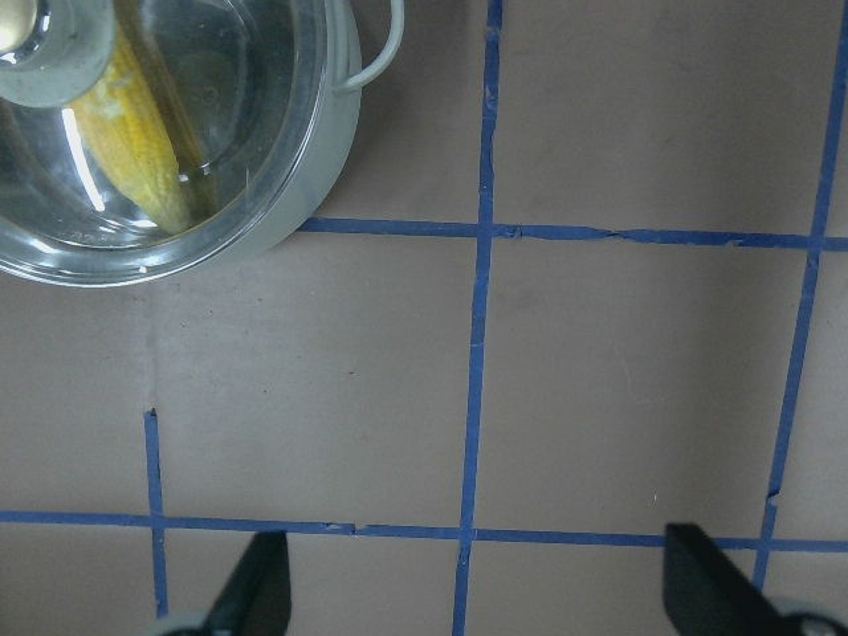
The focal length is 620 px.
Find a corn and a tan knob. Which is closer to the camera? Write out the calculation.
Corn: pixel (119, 118), depth ≈ 32.8 cm
Tan knob: pixel (21, 20), depth ≈ 23.1 cm
Compare the depths: 23.1 < 32.8
Closer to the camera: tan knob
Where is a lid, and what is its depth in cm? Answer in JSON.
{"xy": [157, 115], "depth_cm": 34.3}
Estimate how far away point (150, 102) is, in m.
0.339
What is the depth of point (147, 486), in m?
0.478
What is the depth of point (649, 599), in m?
0.494
